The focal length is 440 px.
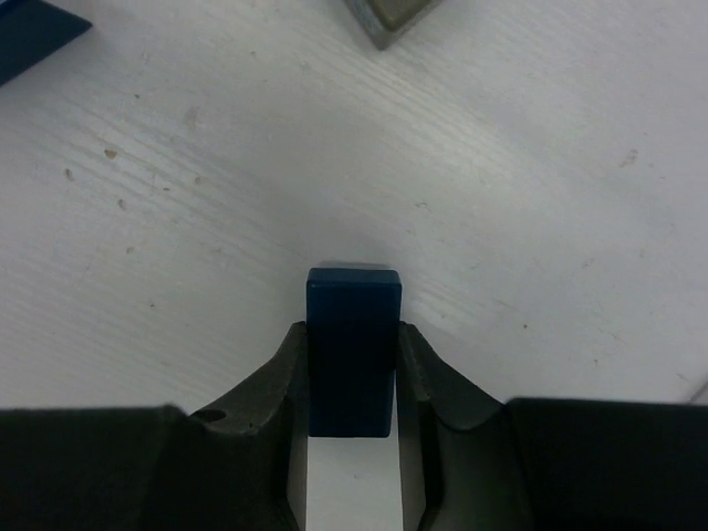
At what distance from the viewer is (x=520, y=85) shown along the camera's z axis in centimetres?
13.5

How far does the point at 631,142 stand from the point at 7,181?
203 millimetres

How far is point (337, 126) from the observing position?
0.137 m

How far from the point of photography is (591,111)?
0.138 meters

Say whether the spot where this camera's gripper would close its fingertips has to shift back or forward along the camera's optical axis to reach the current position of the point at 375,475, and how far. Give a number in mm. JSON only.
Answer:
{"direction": "forward", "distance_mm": 30}

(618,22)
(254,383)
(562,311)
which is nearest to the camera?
(254,383)

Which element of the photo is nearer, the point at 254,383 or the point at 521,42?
the point at 254,383

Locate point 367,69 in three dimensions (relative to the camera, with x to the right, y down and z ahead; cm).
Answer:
(0.1, -6.2, 13.2)

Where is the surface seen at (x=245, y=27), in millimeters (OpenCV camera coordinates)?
(-35, -72, 127)

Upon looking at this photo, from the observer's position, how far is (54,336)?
0.511ft

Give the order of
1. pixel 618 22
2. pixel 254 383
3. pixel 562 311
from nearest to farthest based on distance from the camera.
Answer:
pixel 254 383 < pixel 618 22 < pixel 562 311

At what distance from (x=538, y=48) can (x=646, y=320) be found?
4.16 inches

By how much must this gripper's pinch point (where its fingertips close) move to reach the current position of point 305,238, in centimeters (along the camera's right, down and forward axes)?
(-1.8, -2.9, -0.2)

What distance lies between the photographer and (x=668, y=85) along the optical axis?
13.6 cm

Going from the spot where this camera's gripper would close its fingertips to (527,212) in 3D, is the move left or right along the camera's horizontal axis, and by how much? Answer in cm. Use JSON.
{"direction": "right", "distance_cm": 5.7}

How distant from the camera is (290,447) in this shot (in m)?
0.077

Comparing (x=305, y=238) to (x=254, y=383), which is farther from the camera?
(x=305, y=238)

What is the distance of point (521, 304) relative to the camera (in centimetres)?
15.8

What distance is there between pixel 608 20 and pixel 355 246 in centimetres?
10.4

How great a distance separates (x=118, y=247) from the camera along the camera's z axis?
0.146 meters

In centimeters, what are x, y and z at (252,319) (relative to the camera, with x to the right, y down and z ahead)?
(-3.9, 1.7, 15.6)

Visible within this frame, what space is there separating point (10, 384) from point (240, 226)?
4.29 inches

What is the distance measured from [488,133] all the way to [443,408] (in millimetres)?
97

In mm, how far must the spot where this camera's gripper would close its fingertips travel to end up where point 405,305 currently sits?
19

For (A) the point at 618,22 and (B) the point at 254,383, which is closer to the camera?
(B) the point at 254,383

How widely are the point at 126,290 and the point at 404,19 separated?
12.4 cm

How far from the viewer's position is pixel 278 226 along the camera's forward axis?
0.146 meters
